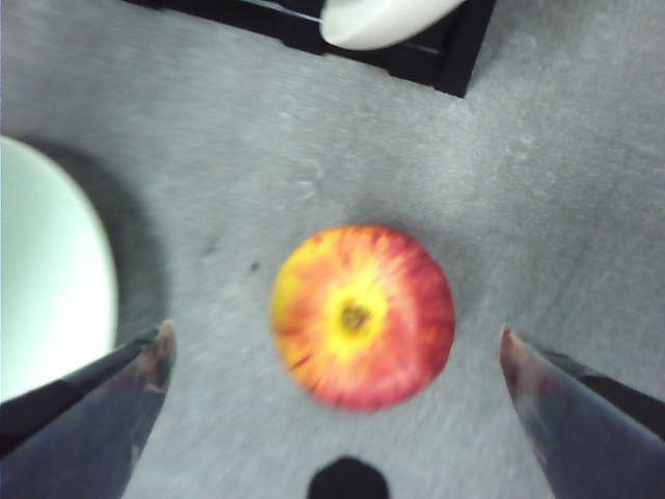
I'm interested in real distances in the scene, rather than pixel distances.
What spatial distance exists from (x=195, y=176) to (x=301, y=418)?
0.132 meters

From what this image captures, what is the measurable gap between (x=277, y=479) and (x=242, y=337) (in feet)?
0.212

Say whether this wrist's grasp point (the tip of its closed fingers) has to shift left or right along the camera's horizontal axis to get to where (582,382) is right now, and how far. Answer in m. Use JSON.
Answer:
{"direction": "right", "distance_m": 0.051}

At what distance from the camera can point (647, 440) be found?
0.081 m

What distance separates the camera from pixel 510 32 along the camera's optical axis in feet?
0.830

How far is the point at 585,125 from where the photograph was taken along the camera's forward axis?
23.7 centimetres

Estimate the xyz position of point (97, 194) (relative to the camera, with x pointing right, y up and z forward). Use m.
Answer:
(-0.127, 0.028, 0.245)

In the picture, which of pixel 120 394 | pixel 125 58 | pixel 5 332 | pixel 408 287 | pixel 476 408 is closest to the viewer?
pixel 120 394

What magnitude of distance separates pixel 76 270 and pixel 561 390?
21.8 cm

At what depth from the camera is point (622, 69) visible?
24.4cm

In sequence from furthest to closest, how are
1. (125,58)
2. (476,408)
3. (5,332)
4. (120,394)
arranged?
1. (125,58)
2. (5,332)
3. (476,408)
4. (120,394)

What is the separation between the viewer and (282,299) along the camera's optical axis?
0.542ft

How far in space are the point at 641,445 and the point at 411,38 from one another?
0.200 meters

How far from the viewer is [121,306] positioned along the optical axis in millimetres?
231

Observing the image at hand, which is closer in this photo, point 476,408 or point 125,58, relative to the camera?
point 476,408

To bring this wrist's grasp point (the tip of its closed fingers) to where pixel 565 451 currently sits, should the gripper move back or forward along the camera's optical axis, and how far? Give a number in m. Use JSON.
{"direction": "back", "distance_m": 0.030}

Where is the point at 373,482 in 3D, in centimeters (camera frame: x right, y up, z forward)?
(1.4, -10.2, 20.4)

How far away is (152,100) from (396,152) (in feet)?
0.446

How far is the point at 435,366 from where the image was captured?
159 mm

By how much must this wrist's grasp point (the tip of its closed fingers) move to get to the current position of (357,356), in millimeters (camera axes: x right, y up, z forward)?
(6, -11, 25)

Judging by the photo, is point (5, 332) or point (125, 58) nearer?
point (5, 332)

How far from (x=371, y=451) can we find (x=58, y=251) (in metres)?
0.182

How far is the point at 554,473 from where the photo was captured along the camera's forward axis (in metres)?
0.108

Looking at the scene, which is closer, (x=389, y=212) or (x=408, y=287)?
(x=408, y=287)

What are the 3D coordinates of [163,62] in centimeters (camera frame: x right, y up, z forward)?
(-9.9, 10.3, 26.2)

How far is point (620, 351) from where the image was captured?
0.692 ft

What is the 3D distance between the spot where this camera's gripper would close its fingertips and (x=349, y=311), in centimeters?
2.8
